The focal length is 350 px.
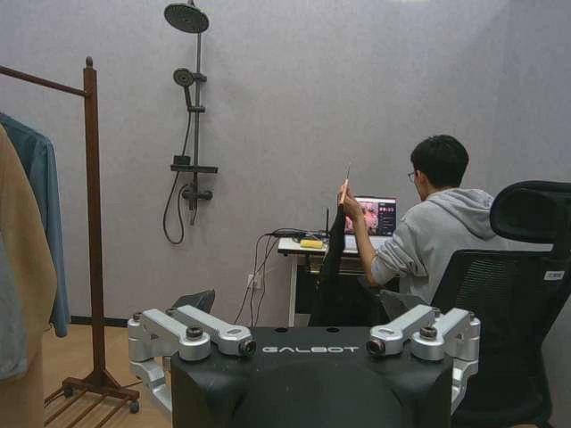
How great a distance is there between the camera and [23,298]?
2.907ft

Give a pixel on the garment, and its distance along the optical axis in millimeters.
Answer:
(45, 215), 1024 millimeters

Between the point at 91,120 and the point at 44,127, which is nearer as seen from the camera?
the point at 91,120

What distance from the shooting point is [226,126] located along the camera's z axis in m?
2.181

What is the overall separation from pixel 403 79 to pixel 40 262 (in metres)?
2.031

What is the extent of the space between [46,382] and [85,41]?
6.520ft

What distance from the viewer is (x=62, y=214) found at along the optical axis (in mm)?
2306

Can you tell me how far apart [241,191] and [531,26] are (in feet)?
5.960

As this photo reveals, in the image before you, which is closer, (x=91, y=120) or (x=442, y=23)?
(x=91, y=120)

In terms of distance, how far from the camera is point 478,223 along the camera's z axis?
3.581 feet

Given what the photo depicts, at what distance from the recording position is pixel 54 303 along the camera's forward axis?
3.453 feet

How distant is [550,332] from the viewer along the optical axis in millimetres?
1544

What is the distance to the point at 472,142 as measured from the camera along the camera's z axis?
2110 millimetres

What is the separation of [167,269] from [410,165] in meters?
1.690

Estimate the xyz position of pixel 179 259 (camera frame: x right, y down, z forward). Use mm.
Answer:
(-677, 282, 2303)

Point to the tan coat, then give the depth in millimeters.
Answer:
(18, 268), 879 millimeters

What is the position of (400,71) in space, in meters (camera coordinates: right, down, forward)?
(0.702, -0.866, 2.087)

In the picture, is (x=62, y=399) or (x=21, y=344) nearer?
(x=21, y=344)

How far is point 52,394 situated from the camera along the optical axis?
5.103 feet
